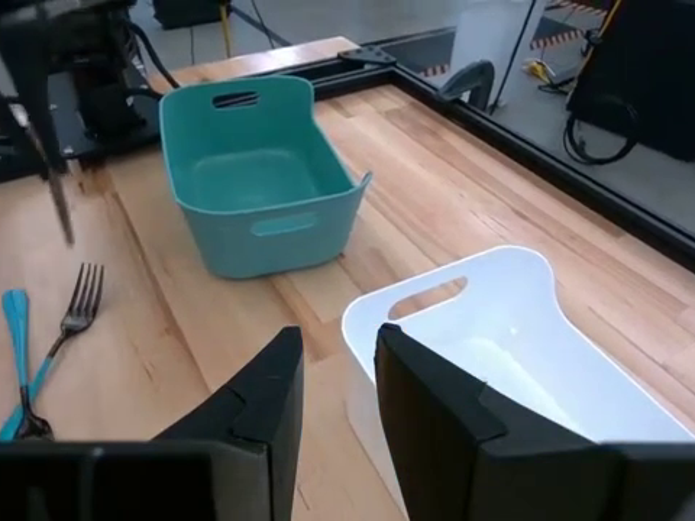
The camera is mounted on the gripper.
camera depth of the point at (275, 313):
34.8 centimetres
camera range gap the point at (681, 96) over the point at (110, 417):
176.4 centimetres
measured distance the point at (275, 313) to the point at (420, 190):
20.8 centimetres
measured distance the point at (9, 54) to the point at (346, 469):
28.7 centimetres
distance from camera to the point at (191, 22):
295.2 centimetres
the point at (9, 54) z distance from camera:
22.1 centimetres
